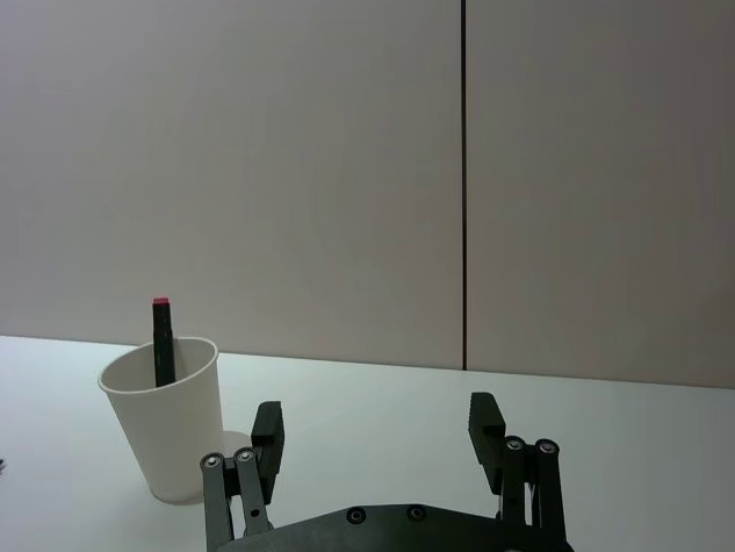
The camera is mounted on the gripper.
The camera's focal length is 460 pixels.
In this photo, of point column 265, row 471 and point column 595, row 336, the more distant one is point column 595, row 336.
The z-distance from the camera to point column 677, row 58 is 0.37 m.
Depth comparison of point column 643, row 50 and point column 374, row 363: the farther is point column 374, row 363.
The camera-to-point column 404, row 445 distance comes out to 0.41 m.
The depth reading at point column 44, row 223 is 0.60 m.
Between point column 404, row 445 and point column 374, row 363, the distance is 0.15 m.
